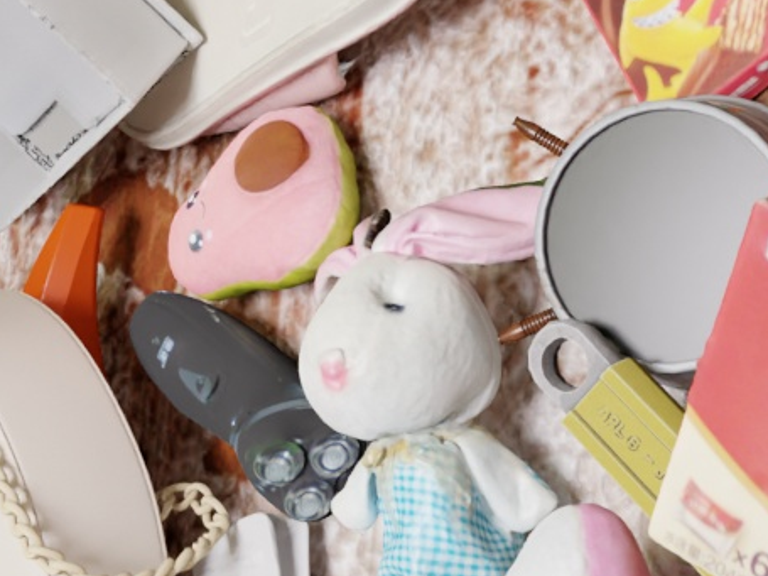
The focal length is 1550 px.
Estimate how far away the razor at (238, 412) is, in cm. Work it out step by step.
Opposite edges: (147, 296), (338, 489)
Physical span across the view ≈ 12.0 cm
Span in the image = √((338 − 147)² + (489 − 296)²) = 272 px
Depth = focal length × physical span / span in the image = 1550 × 12.0 / 272 = 68.4 cm
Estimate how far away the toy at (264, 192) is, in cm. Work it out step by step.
Opposite edges: (271, 111), (271, 290)
Physical span across the view ≈ 8.2 cm
Span in the image = 290 − 111 = 179 px
Depth = focal length × physical span / span in the image = 1550 × 8.2 / 179 = 71.0 cm
